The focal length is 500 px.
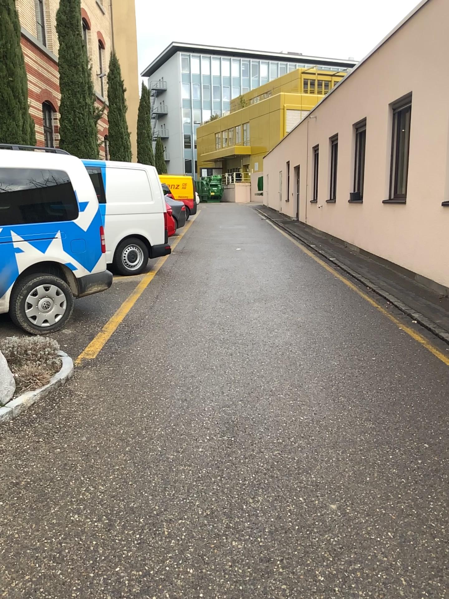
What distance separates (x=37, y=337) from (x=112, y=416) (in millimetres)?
1481

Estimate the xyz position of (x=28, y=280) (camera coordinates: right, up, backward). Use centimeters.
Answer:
(-187, 12, -476)

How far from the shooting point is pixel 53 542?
217cm

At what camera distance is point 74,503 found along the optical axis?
243 centimetres

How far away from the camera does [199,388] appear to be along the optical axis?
3.80m

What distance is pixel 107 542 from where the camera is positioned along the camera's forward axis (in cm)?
217

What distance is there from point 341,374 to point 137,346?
1872 mm

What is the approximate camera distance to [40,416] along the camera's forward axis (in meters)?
3.30

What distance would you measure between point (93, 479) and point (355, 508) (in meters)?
1.34

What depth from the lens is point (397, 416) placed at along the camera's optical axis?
3.36 metres

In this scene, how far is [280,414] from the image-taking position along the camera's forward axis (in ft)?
11.1

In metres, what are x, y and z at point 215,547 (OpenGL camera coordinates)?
(-0.04, -1.10, -2.15)

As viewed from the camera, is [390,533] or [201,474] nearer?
[390,533]

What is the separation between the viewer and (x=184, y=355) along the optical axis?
175 inches

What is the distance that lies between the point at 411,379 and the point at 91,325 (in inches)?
119

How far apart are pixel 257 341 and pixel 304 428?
165 cm

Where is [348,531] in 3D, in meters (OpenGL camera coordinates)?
(0.57, -1.08, -2.26)

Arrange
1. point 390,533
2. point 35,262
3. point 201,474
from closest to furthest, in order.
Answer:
point 390,533, point 201,474, point 35,262

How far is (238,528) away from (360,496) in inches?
26.5

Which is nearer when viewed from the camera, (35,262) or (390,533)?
(390,533)

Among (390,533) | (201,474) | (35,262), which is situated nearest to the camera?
(390,533)

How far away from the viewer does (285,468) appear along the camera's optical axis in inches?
108
